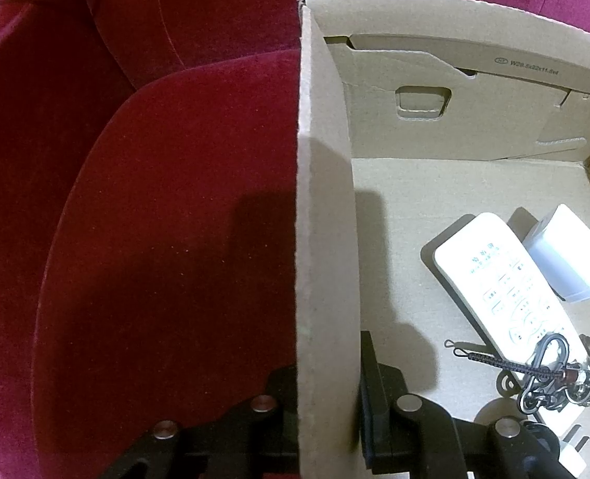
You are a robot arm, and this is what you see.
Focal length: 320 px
Of the point at x=197, y=78 and the point at x=443, y=418, is the latter farther from the camera?
1: Yes 2: No
2
please estimate depth for the point at x=229, y=244
1: 20.0 cm 2: 9.9 cm 3: 40.6 cm
1
Between the point at x=357, y=266 and the point at x=59, y=233, which is at greater depth?
1: the point at x=357, y=266 2: the point at x=59, y=233
2
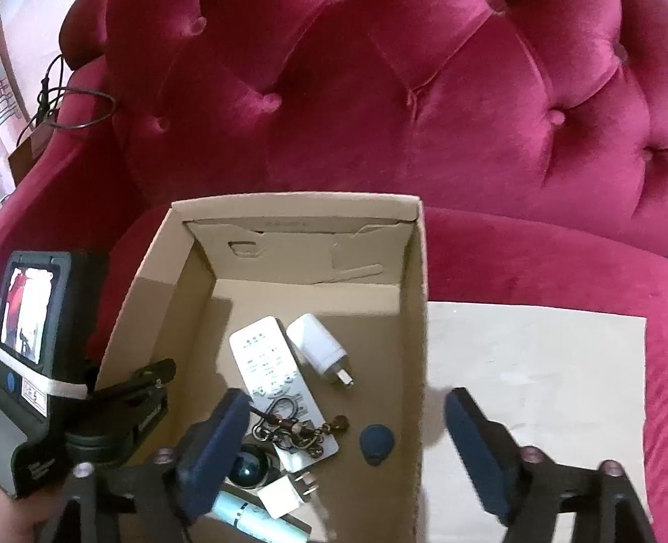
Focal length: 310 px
Of the point at x=445, y=326 and the point at x=213, y=189, is the latter farther from the camera?
1: No 2: Yes
2
please estimate depth for the point at x=365, y=430
1: 23.2 cm 2: 41.6 cm 3: 12.9 cm
1
Between the point at x=492, y=459 and the point at x=502, y=80, which is at greater depth?
1: the point at x=502, y=80 2: the point at x=492, y=459
1
